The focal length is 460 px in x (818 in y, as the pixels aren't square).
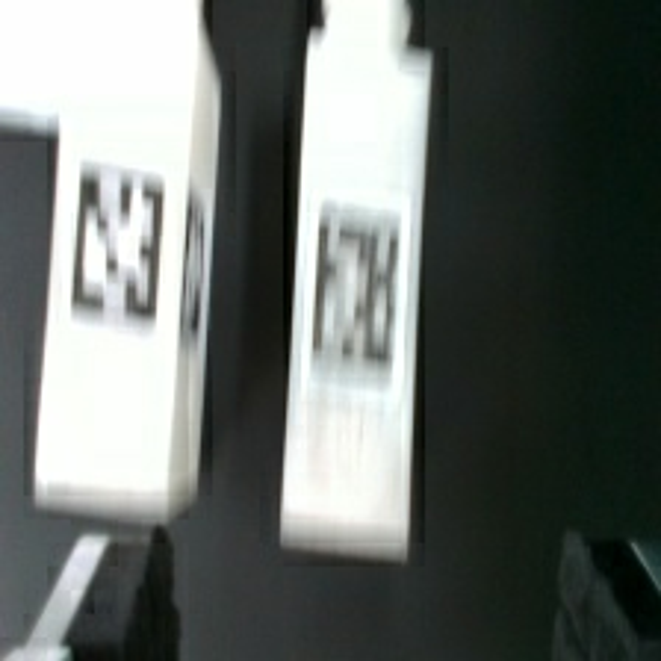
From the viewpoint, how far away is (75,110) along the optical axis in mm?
106

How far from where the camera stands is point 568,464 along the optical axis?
143 millimetres

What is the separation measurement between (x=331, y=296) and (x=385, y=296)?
12mm

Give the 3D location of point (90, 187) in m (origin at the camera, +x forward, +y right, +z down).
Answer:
(0.105, -0.055, -0.017)

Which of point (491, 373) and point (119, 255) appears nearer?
point (119, 255)

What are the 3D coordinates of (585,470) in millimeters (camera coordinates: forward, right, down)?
(143, 77, 25)

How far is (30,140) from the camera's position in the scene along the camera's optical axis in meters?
0.136

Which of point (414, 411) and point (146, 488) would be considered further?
point (414, 411)

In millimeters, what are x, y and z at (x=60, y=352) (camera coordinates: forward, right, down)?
(104, -61, 3)

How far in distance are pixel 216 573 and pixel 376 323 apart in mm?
66

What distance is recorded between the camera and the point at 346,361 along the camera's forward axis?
0.108 meters

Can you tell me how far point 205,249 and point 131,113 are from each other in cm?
2.9

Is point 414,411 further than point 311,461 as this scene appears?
Yes

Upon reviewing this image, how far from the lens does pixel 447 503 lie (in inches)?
5.53

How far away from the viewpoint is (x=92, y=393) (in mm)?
104

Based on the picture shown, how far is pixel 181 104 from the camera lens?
108 millimetres

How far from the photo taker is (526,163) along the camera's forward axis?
0.146m

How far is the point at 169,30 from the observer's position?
0.354 feet

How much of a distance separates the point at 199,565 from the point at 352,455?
5.6 centimetres

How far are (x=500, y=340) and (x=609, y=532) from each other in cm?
4.7

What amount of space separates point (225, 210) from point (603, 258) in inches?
4.62
